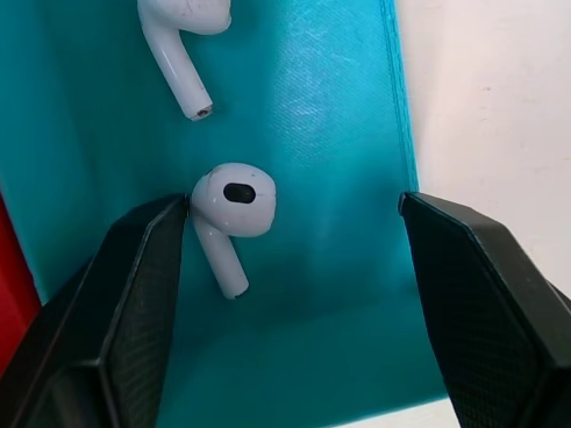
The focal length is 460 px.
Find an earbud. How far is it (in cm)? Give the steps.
Pixel: (234, 201)
Edge pixels: (210, 265), (248, 165)
Size in pixels = √((248 − 210)² + (265 − 165)²) = 107 px
Physical size ≈ 2.4 cm
Distance from the camera = focal length × physical size / size in pixels = 460 × 2.4 / 107 = 10.3 cm
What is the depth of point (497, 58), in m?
0.114
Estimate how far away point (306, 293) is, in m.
0.112
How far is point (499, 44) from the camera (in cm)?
11.4
